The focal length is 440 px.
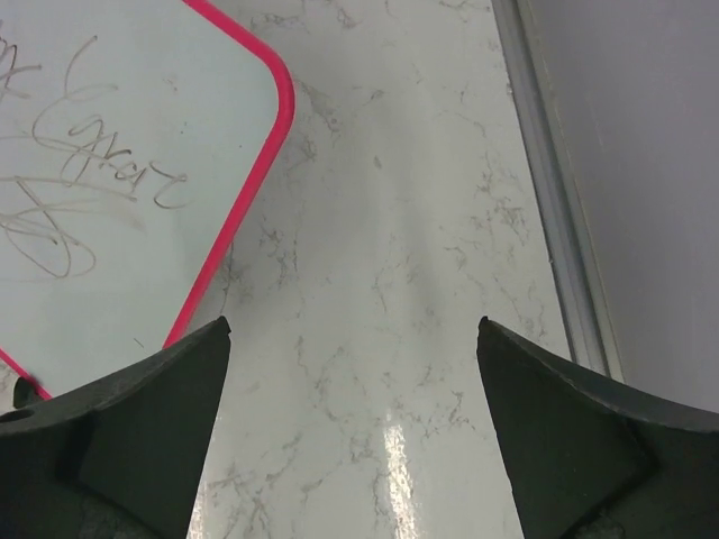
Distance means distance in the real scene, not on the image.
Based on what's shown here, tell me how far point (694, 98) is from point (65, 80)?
362mm

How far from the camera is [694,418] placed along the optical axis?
0.231ft

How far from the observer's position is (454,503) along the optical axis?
313 millimetres

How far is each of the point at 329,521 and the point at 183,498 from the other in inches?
9.36

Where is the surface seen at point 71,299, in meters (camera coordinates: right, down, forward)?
(-0.175, 0.017, 0.266)

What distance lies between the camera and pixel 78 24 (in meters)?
0.211

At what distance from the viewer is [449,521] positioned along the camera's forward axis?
0.311 m

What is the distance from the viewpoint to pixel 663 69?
0.946ft

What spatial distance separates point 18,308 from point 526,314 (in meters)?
0.358

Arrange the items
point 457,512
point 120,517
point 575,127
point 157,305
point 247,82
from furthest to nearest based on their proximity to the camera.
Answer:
point 575,127, point 457,512, point 157,305, point 247,82, point 120,517

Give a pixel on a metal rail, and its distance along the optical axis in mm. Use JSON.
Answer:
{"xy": [551, 180], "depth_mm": 356}

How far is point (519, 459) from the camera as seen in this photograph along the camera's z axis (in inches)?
4.31

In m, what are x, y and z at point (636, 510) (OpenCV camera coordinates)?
(0.043, 0.037, 0.066)

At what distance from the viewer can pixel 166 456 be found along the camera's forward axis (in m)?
0.100

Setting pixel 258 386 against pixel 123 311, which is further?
pixel 258 386

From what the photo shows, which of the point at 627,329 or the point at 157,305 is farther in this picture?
the point at 627,329

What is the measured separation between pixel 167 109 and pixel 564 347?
0.308m

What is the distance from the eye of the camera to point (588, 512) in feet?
0.255
